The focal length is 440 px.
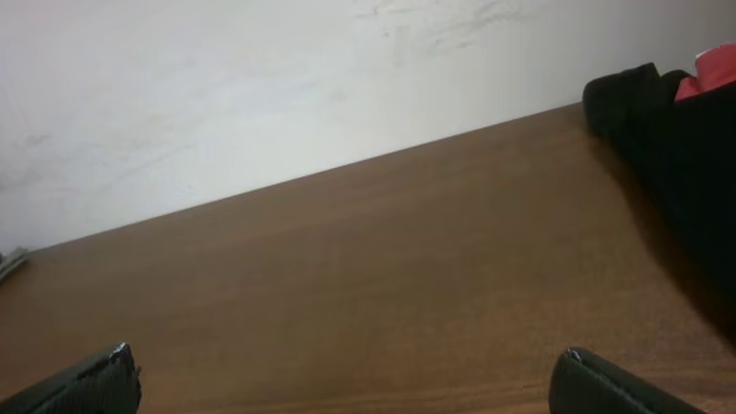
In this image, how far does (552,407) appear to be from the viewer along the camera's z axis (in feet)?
0.32

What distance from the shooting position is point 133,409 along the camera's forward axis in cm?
9.1

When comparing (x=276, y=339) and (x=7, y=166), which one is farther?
(x=7, y=166)

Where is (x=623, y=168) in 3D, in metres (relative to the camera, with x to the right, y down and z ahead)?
(0.245, -0.037, 0.436)

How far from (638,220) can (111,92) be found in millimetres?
653

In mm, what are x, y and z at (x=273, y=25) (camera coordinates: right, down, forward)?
(-120, -232, 556)

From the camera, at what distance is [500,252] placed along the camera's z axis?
38.4 centimetres

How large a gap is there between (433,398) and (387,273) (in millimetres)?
138

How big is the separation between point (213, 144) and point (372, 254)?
338mm

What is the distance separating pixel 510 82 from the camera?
58.5 cm

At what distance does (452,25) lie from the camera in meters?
0.55

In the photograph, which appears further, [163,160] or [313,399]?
[163,160]

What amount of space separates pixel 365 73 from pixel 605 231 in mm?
351

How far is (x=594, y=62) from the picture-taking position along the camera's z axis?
57.0cm

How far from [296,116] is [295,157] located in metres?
0.06

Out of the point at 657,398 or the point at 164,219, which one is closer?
the point at 657,398

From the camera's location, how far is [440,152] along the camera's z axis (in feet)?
1.93

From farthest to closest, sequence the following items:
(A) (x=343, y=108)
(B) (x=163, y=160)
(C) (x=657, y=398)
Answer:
(B) (x=163, y=160)
(A) (x=343, y=108)
(C) (x=657, y=398)

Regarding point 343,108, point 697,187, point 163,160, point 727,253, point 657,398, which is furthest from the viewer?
point 163,160

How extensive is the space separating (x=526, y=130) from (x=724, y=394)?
0.38m

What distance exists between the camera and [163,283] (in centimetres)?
51.3

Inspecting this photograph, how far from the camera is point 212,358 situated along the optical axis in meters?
0.37

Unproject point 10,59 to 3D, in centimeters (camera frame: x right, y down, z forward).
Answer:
(-50.1, -20.7, 58.6)
